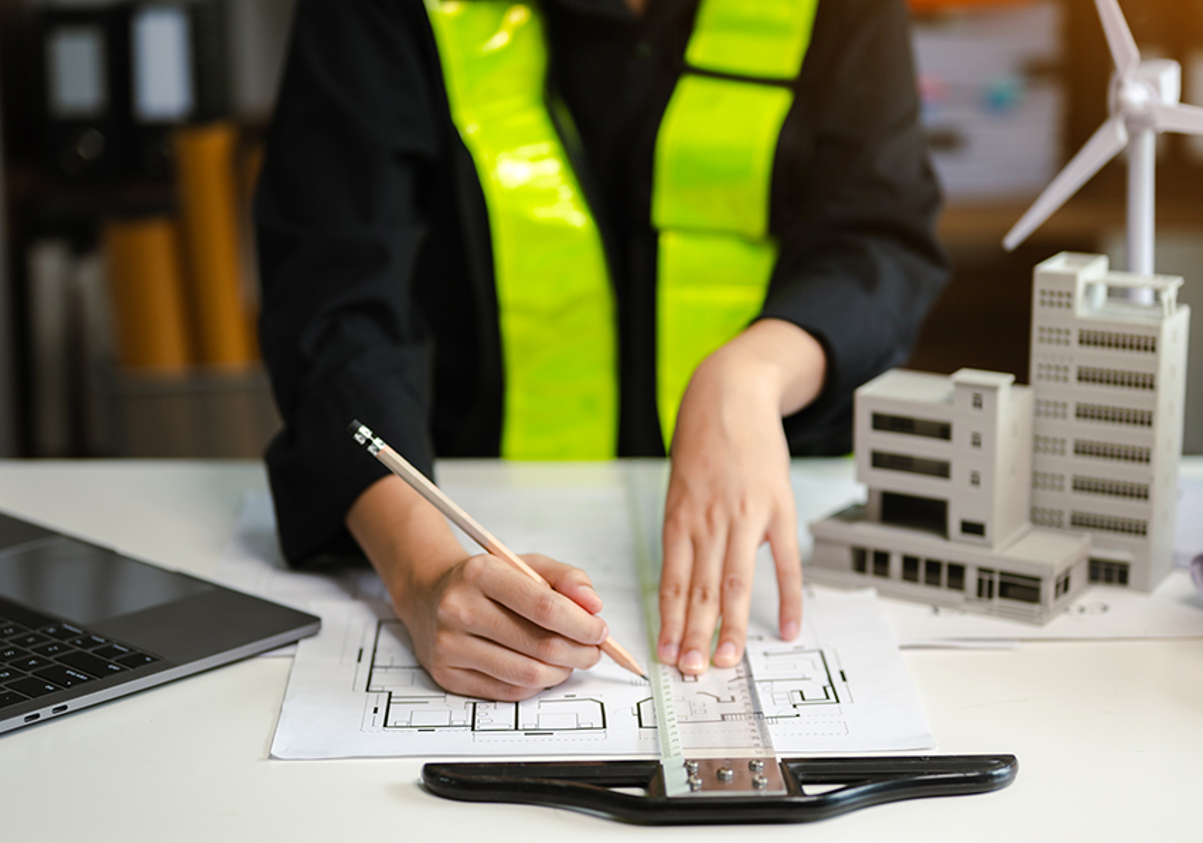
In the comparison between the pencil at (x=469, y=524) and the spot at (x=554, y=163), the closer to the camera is the pencil at (x=469, y=524).
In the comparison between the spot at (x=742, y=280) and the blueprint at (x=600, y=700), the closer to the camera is the blueprint at (x=600, y=700).
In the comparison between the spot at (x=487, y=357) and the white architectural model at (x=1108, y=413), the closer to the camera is the white architectural model at (x=1108, y=413).
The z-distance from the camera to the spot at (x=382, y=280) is 1.173 m.
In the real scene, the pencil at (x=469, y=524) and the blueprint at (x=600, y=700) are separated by 0.104 m, point to point.
